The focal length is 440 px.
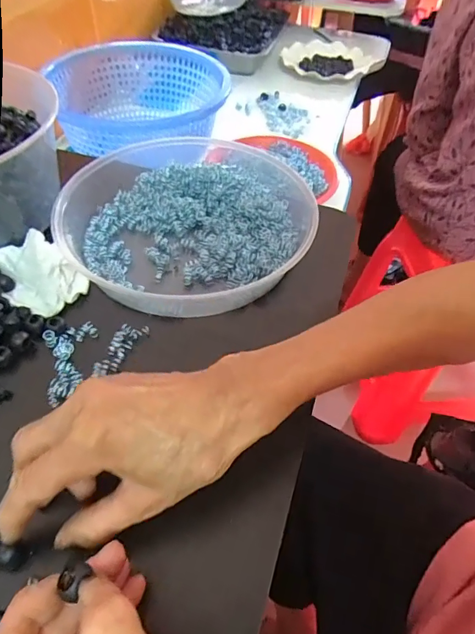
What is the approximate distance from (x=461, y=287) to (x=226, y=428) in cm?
18.2

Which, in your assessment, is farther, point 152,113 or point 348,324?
point 152,113

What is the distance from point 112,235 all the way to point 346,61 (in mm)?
837

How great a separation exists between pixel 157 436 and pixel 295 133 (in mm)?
692

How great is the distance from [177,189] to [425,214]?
0.53 m

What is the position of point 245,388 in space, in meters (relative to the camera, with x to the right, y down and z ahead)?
(0.004, 0.039, 0.235)

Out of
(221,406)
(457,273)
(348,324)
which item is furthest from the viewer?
(457,273)

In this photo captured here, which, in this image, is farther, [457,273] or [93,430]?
[457,273]

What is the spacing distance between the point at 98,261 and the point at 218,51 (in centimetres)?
72.3

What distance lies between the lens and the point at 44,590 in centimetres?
18.8

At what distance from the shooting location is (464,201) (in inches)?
27.84

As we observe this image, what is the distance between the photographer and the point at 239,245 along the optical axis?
1.302ft

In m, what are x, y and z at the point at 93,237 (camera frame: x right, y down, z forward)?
(-0.135, -0.075, 0.411)

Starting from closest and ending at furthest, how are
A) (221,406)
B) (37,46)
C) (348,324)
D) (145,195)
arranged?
1. (221,406)
2. (348,324)
3. (145,195)
4. (37,46)

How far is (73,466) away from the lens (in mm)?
210

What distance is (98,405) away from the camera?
0.710 feet

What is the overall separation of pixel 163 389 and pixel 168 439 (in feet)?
0.10

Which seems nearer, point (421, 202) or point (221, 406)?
point (221, 406)

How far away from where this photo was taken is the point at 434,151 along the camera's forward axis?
766 millimetres

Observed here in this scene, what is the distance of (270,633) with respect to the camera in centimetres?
66.5

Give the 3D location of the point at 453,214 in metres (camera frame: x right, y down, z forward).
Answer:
(0.363, -0.173, 0.736)

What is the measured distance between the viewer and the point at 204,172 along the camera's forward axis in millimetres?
447

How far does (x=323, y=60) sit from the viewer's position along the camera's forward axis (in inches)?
38.73
